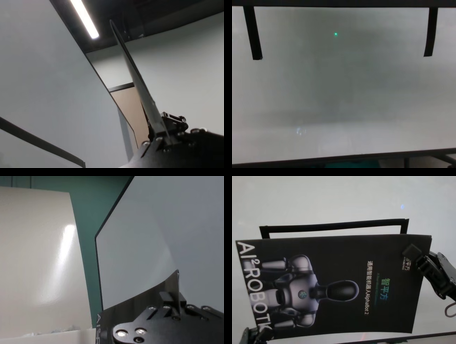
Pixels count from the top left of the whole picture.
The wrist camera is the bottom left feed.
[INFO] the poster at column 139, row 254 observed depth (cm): 61
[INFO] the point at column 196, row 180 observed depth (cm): 44
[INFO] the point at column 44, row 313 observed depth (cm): 117
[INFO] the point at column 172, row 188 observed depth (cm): 49
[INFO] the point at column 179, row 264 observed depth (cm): 46
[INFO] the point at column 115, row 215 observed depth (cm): 78
